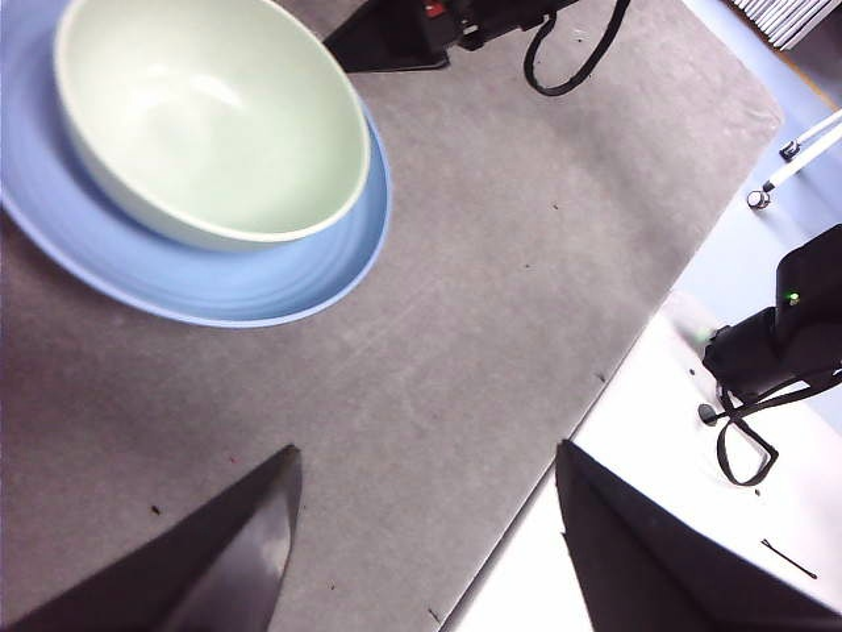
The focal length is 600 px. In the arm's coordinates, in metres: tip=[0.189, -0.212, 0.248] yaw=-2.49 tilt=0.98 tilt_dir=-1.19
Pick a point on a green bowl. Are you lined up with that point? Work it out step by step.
Green bowl: at (209, 120)
Where the gripper would land if it went straight down: (268, 603)
Gap right in the image ≈ -0.078 m
Gap up in the image ≈ 0.234 m
Image right, in the arm's axes = (cos(yaw), sin(yaw)) = (cos(-2.49), sin(-2.49)) = (-0.795, -0.606)
Image up, in the arm's axes = (-sin(yaw), cos(yaw)) = (0.606, -0.795)
Move = gap right × image right + gap up × image up = -0.078 × (-0.795, -0.606) + 0.234 × (0.606, -0.795) = (0.204, -0.139) m
Target = tip + move = (0.189, -0.212) + (0.204, -0.139) = (0.393, -0.351) m
Distance to move = √(0.204² + (-0.139)²) = 0.247 m
Lined up (within 0.02 m)? 0.247 ≥ 0.02, so no
